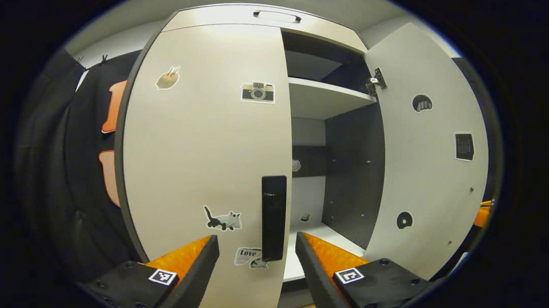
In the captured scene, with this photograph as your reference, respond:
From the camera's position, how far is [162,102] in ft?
0.618

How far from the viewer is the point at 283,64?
24.5 centimetres

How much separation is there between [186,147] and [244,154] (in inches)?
3.22

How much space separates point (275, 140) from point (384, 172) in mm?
283

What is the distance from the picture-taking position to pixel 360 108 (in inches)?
15.44

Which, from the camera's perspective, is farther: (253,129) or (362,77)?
(362,77)

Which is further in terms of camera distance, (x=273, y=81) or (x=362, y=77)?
(x=362, y=77)

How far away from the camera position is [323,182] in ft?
1.866

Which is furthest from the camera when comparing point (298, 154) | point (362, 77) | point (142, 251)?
point (298, 154)

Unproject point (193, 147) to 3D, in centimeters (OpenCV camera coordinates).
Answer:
(-11.0, -1.0, 20.1)

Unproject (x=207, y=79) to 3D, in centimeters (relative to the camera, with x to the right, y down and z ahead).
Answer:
(-9.8, -13.3, 20.9)

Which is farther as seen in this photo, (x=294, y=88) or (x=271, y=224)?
(x=294, y=88)

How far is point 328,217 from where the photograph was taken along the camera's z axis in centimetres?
52.5

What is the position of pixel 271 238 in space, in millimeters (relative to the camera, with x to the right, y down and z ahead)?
(0, 129, 190)

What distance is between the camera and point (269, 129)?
0.758 ft

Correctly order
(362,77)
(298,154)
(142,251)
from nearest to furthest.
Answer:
1. (142,251)
2. (362,77)
3. (298,154)

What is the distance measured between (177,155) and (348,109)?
17.57 inches

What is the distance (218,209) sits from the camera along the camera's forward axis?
207mm

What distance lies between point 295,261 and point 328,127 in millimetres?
486

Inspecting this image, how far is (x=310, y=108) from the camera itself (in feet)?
1.462

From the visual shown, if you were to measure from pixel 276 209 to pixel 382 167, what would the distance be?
0.962 feet

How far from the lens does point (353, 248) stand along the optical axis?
0.348 meters

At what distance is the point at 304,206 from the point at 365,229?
25.2 cm
